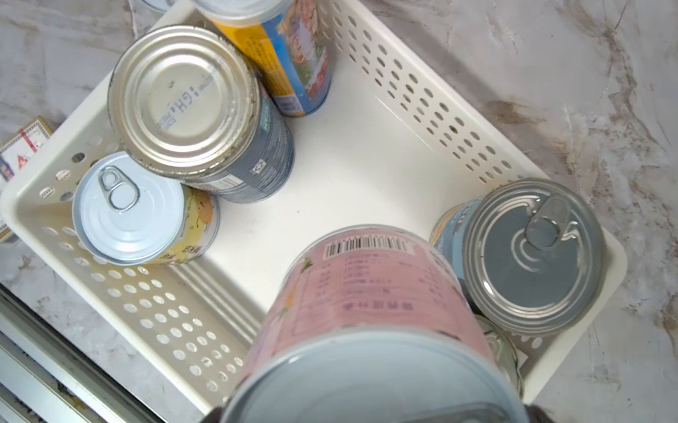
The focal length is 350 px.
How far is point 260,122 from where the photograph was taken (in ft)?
0.732

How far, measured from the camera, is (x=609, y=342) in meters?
0.283

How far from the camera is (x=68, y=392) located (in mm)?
320

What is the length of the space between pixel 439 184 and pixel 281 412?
0.257 metres

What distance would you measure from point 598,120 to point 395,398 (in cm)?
34.2

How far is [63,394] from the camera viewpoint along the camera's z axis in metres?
0.321

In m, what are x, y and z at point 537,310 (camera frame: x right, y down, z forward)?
(0.116, 0.054, 0.189)

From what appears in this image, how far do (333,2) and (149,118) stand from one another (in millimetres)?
144

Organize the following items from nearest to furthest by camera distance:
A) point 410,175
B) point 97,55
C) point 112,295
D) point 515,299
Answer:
point 515,299 < point 112,295 < point 410,175 < point 97,55

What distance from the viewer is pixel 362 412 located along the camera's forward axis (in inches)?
3.05

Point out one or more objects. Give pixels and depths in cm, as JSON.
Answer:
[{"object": "pink-labelled can", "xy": [361, 294], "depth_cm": 8.4}]

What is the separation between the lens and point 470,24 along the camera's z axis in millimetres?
321

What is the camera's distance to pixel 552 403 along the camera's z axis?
282mm

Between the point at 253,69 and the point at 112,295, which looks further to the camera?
the point at 112,295

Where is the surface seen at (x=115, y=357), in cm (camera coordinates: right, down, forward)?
(-18.6, 11.6, 31.6)

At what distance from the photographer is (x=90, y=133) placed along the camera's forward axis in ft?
0.840

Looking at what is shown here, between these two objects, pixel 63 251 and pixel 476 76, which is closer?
pixel 63 251

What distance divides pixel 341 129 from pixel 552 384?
0.281 metres
